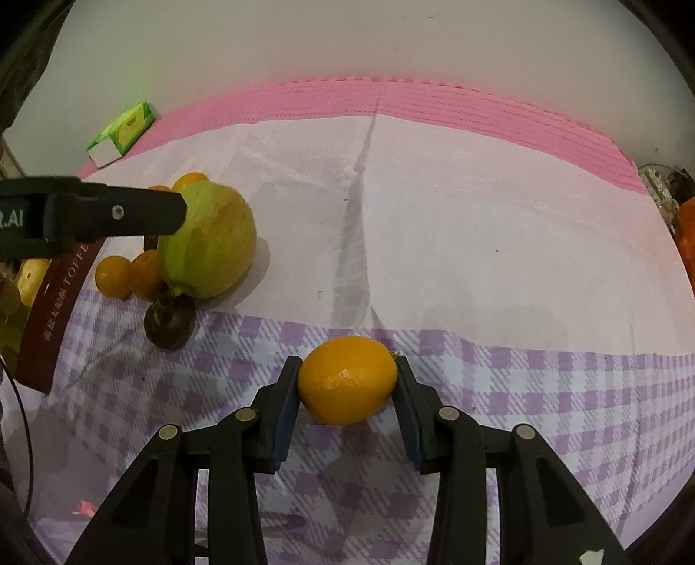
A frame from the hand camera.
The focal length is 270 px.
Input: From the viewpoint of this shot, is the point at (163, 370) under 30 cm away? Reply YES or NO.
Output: YES
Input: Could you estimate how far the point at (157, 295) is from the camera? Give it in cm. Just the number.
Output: 14.3
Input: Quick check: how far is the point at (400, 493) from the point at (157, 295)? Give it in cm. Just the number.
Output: 18.0
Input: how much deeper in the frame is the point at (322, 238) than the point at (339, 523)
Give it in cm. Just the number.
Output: 7.8
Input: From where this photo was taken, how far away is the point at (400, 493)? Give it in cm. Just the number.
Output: 10.0
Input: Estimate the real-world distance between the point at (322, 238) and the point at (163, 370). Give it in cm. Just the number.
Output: 13.7
